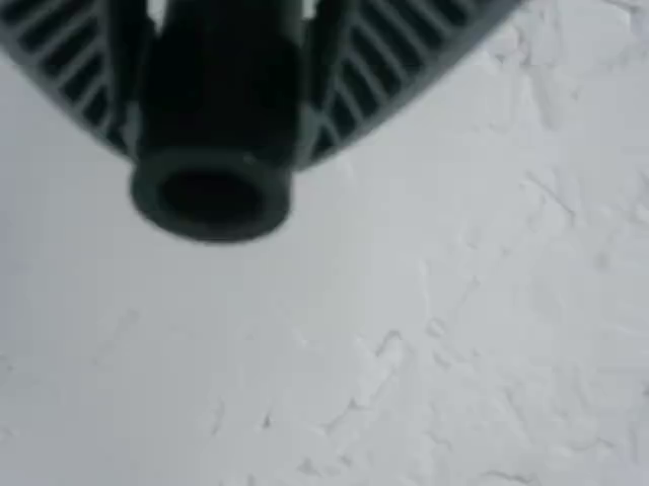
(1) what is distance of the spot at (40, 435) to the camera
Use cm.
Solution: 18.6 cm
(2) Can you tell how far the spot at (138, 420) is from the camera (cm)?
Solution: 18.8 cm
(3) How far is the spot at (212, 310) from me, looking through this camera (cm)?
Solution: 19.5 cm
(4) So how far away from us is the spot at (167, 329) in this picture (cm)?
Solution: 19.3 cm
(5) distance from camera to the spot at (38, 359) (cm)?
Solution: 19.0 cm
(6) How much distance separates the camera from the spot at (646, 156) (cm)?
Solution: 20.7 cm
